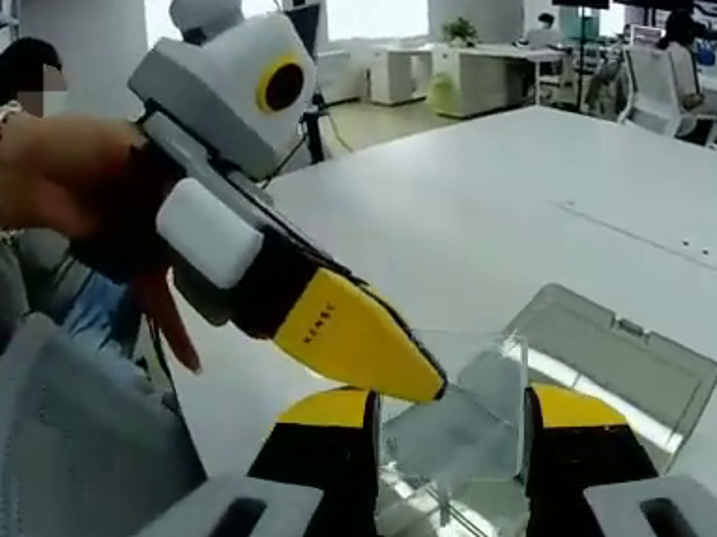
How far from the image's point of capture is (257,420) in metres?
0.32

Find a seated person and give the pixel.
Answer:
[25, 103]

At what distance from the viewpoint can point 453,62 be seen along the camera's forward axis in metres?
3.48

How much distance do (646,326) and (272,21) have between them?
41.1 cm

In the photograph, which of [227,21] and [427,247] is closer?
[227,21]

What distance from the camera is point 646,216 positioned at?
488 millimetres

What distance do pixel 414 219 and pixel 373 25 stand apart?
15.970 ft

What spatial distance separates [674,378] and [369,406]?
236 mm

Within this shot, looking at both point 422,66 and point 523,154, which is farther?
point 422,66

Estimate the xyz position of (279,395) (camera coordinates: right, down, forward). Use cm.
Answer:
(-7.4, 11.5, 34.0)

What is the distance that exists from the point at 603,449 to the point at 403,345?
0.204 feet

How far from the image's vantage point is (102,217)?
0.14 m

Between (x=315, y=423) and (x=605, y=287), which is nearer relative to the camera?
(x=315, y=423)

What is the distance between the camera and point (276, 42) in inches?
5.53

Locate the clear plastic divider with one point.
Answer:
[455, 435]

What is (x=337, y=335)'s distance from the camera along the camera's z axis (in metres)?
0.11

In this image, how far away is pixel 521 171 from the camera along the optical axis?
68.4 cm

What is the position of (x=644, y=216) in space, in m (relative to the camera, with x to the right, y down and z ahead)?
(0.439, -0.070, 0.489)

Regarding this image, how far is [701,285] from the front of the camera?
13.35 inches
